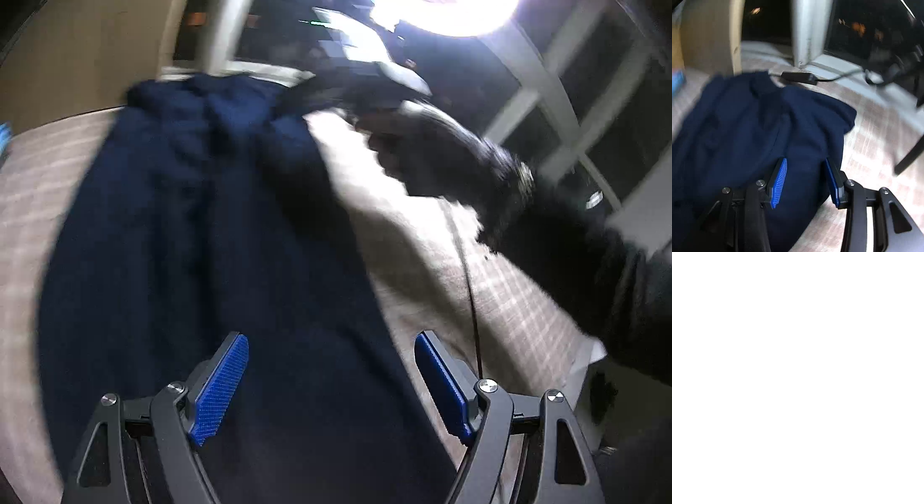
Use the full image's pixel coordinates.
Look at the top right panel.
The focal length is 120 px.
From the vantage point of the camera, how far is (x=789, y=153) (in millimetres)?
125

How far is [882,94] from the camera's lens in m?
0.212

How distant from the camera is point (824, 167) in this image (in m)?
0.112

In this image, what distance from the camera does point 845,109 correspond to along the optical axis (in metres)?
0.148

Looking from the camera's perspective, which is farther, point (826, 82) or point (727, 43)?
point (826, 82)

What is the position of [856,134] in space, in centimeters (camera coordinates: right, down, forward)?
(8.9, 1.2, 16.6)

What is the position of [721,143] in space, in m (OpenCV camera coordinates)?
(-0.095, 0.020, 0.124)

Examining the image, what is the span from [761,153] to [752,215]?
7.6cm

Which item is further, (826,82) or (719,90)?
(826,82)

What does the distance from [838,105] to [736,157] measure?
0.139 meters

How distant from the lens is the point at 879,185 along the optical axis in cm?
12.2

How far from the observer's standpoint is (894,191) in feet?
0.371

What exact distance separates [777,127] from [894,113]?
0.228 m

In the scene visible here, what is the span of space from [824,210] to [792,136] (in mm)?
98

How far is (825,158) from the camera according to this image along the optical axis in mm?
125

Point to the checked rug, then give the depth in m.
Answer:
(878, 158), 0.143 m

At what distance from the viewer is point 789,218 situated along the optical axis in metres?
0.092
